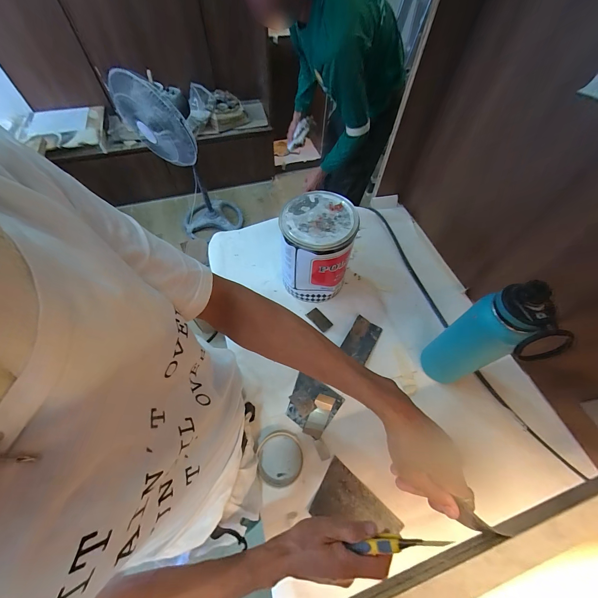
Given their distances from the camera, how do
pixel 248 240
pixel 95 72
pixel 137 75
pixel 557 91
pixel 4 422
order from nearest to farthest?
1. pixel 4 422
2. pixel 557 91
3. pixel 248 240
4. pixel 137 75
5. pixel 95 72

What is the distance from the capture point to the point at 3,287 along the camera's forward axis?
124 mm

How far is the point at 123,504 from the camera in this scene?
18.6cm

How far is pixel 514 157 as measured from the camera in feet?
2.01

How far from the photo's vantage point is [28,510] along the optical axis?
13.8cm

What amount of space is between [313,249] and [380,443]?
387mm

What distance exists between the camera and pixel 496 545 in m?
0.27

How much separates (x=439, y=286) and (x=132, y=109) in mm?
1459

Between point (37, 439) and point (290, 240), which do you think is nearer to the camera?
point (37, 439)

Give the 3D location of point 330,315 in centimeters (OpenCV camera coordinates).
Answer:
(7.6, 4.0, 66.2)

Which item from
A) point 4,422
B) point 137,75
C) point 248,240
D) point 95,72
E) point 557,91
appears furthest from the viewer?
point 95,72

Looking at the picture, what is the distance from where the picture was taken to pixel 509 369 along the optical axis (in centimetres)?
61.3

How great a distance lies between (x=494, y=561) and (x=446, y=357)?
12.31 inches

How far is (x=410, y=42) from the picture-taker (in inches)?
79.01

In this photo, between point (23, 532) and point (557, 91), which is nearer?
point (23, 532)

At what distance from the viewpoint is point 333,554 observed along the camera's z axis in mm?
327

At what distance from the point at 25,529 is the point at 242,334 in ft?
0.74

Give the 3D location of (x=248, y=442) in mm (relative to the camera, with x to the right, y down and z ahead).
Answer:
(-79, 222, 421)

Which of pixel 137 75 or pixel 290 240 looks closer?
pixel 290 240

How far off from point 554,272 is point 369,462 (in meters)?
0.51

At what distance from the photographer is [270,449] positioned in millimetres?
518

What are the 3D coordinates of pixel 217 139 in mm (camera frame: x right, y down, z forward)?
(-562, -1099, 1865)

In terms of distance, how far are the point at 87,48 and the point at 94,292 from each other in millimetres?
2364
